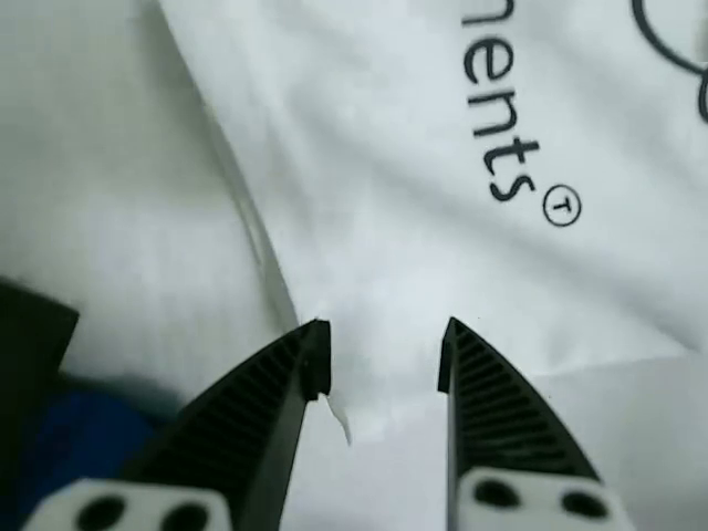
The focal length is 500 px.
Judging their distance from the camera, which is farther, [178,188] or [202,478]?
[178,188]

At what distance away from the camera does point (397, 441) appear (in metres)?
0.200

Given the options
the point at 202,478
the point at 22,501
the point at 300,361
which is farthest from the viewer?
the point at 22,501

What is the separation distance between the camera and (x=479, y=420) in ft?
0.302

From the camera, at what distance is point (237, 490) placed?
78 millimetres

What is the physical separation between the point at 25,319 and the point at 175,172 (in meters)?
0.067

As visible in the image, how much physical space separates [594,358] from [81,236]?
18.4 cm

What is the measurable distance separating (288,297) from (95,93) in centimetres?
8.3

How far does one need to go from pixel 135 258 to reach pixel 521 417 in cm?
12.2

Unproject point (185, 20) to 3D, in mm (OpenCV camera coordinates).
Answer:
(-40, -60, 128)

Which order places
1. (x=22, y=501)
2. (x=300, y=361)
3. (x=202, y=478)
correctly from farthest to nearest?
1. (x=22, y=501)
2. (x=300, y=361)
3. (x=202, y=478)

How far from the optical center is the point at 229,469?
8.2 centimetres

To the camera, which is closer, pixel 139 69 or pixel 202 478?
pixel 202 478

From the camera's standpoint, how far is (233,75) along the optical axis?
13.6 centimetres

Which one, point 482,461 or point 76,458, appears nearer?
point 482,461

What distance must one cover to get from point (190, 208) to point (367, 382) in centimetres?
8.8

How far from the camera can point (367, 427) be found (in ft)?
0.643

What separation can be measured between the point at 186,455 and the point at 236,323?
0.089 meters

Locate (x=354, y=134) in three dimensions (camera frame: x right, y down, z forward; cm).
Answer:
(0.4, -3.8, 15.2)

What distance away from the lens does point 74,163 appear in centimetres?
14.7

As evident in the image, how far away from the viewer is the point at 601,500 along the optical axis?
0.238ft

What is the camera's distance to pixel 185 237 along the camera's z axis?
158 mm

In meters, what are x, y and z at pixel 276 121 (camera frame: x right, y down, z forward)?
(-0.019, -0.040, 0.145)
